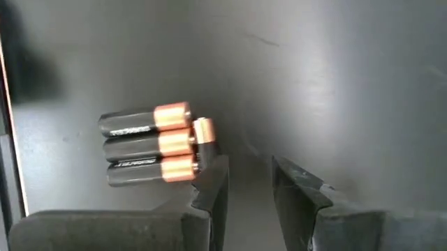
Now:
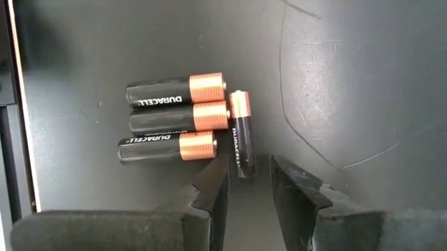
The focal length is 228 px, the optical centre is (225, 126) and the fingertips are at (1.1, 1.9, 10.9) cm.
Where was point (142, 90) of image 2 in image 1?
[113, 121]
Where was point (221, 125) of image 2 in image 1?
[187, 150]
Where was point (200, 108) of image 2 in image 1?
[166, 136]
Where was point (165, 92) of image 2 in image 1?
[134, 122]
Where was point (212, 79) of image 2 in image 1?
[175, 109]
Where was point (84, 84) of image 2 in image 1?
[66, 115]
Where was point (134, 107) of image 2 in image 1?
[107, 137]
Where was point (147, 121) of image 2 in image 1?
[119, 149]
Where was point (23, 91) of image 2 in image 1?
[13, 123]
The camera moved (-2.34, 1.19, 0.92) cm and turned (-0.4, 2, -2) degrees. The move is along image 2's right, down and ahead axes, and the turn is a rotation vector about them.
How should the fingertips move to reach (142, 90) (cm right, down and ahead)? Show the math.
Same point in image 1: (113, 121)
Lens distortion: small
Corrected for the turn = (113, 121) rotated by (0.4, -2, 2) degrees = (103, 115)
Disparity in x = 103 - 142 = -39 px
Pixels from centre = 103 - 225 = -122 px
Depth = (focal length * move right - pixels from centre * move ahead) / disparity = (228 * (-2.34) - (-122) * 0.92) / (-39) = (-533.52 - (-112.24)) / (-39) = -421.28 / (-39) = 10.8 cm
Right of the camera = (x - centre x) * depth / focal length = (142 - 225) * 10.8 / 228 = -3.9 cm
Down from the camera = (y - centre y) * depth / focal length = (90 - 126) * 10.8 / 228 = -1.7 cm
From the fingertips = (right, down, depth) - fingertips = (-3.9, -1.7, 10.8) - (1.1, 1.9, 10.9) = (-5.0, -3.6, -0.1) cm
Between the fingers? no
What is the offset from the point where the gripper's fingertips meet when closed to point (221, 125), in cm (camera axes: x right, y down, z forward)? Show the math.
Same point in image 1: (187, 150)
Lens distortion: small
Corrected for the turn = (187, 150) rotated by (0.4, -2, 2) degrees = (178, 147)
Disparity in x = 178 - 221 = -43 px
Pixels from centre = 178 - 225 = -47 px
Depth = (focal length * move right - pixels from centre * move ahead) / disparity = (228 * (-2.34) - (-47) * 0.92) / (-43) = (-533.52 - (-43.24)) / (-43) = -490.28 / (-43) = 11.4 cm
Right of the camera = (x - centre x) * depth / focal length = (221 - 225) * 11.4 / 228 = -0.2 cm
Down from the camera = (y - centre y) * depth / focal length = (125 - 126) * 11.4 / 228 = -0.1 cm
From the fingertips = (right, down, depth) - fingertips = (-0.2, -0.1, 11.4) - (1.1, 1.9, 10.9) = (-1.3, -2.0, 0.5) cm
Between the fingers? maybe
